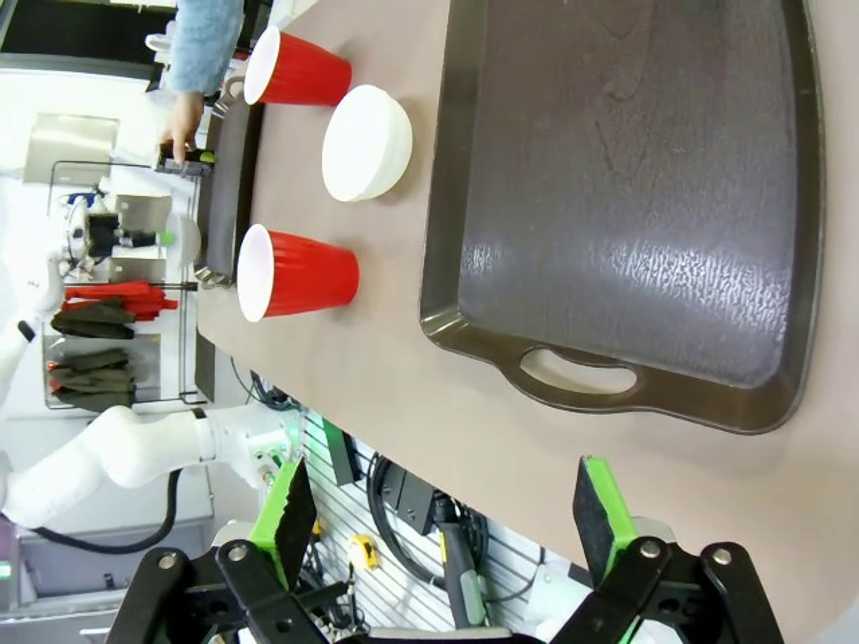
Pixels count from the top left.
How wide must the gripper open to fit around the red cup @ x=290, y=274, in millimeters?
76 millimeters.
